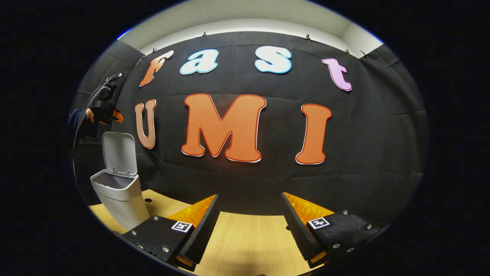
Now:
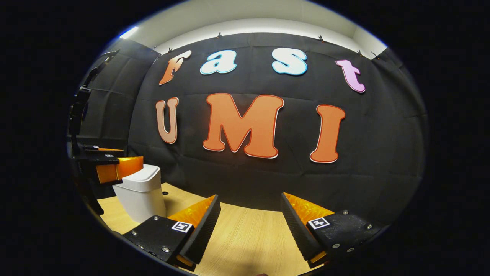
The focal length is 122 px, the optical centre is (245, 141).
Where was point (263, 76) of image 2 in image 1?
[245, 75]
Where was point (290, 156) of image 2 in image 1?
[274, 159]
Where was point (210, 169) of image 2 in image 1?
[191, 175]
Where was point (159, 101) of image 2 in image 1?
[138, 104]
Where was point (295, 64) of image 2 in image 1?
[279, 63]
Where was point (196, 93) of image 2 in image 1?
[174, 94]
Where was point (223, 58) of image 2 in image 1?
[205, 58]
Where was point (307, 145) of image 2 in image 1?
[293, 147]
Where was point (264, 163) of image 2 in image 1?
[247, 168]
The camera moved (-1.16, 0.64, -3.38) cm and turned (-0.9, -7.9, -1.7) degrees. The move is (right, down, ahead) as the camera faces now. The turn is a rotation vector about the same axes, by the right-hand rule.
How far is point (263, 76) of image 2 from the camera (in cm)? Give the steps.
Match in image 1: (245, 75)
Lens distortion: too large to triangulate
Estimated depth ≈ 49.8 cm
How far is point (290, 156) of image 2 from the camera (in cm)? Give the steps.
Match in image 1: (274, 159)
Lens distortion: small
With the camera's turn undone = (274, 159) rotated by (0.9, 7.9, 1.7) degrees = (292, 159)
Disparity in y = 159 − 156 = 3 px, too small to triangulate
Estimated depth ≈ 50.4 cm
